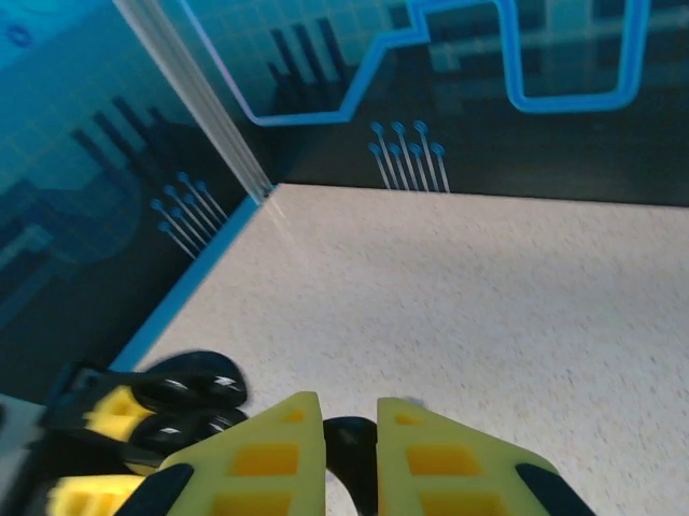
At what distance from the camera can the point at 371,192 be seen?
759mm

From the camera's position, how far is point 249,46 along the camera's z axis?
654 millimetres

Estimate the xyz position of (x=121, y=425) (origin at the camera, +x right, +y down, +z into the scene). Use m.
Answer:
(-0.092, 0.066, 0.170)

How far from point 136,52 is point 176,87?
3.17 inches

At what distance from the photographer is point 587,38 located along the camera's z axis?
16.85 inches

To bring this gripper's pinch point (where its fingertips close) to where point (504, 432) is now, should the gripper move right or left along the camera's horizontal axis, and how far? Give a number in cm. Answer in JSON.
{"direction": "right", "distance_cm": 15.9}

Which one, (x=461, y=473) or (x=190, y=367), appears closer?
(x=461, y=473)

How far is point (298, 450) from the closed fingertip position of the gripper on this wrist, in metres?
0.03

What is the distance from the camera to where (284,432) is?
0.07m

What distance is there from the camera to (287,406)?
0.08 metres

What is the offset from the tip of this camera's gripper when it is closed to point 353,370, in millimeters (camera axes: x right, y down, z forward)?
(8, 103, 443)

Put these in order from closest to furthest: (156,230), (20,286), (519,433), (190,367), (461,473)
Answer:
(461,473)
(190,367)
(519,433)
(20,286)
(156,230)

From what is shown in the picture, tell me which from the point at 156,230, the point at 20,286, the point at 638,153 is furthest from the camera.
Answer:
the point at 156,230

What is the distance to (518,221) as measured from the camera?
1.948 ft

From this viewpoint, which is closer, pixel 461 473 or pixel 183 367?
pixel 461 473

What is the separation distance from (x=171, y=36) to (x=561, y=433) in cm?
79.8

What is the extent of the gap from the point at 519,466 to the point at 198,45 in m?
0.80

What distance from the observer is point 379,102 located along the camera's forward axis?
0.62 metres

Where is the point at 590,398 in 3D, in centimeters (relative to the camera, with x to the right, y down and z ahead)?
(24.3, 13.6, 41.6)

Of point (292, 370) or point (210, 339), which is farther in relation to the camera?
point (210, 339)

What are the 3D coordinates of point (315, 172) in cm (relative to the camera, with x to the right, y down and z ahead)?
(-5.8, -17.5, 81.9)

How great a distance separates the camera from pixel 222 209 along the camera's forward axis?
87.8 cm

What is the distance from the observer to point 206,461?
6.4 cm

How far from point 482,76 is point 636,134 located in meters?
0.19

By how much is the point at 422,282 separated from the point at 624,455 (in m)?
0.29

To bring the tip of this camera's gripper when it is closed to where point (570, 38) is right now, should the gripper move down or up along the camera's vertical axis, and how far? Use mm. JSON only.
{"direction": "up", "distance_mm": 269}

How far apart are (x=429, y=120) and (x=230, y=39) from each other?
1.118ft
